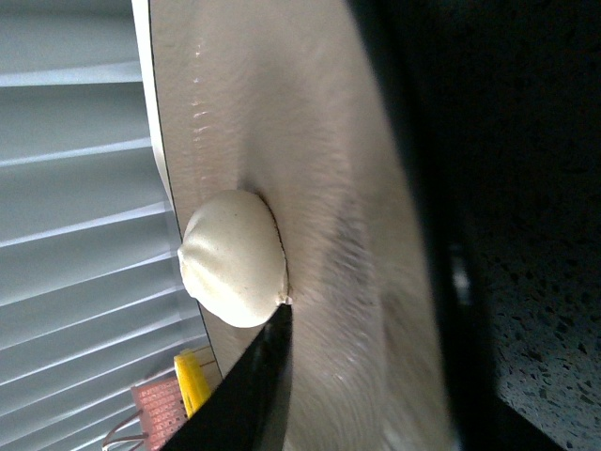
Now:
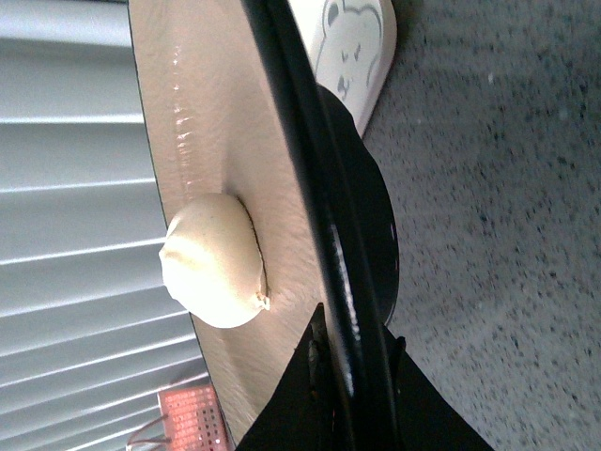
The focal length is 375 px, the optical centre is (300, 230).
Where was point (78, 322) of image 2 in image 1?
[23, 322]
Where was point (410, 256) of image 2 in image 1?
hidden
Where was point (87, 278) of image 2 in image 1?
[21, 272]
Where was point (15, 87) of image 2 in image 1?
out of view
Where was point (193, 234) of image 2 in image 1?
moved
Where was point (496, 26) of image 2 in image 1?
out of view
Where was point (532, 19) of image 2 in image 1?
out of view
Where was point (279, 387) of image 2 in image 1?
on the gripper
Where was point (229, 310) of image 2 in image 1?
moved
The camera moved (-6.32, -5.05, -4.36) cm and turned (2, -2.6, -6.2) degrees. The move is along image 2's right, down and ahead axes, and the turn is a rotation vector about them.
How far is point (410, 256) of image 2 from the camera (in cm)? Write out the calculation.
Same point in image 1: hidden, so can't triangulate
Depth ≈ 23.0 cm
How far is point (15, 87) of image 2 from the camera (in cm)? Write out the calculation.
Same point in image 1: out of view, so can't triangulate
Depth ≈ 47.0 cm
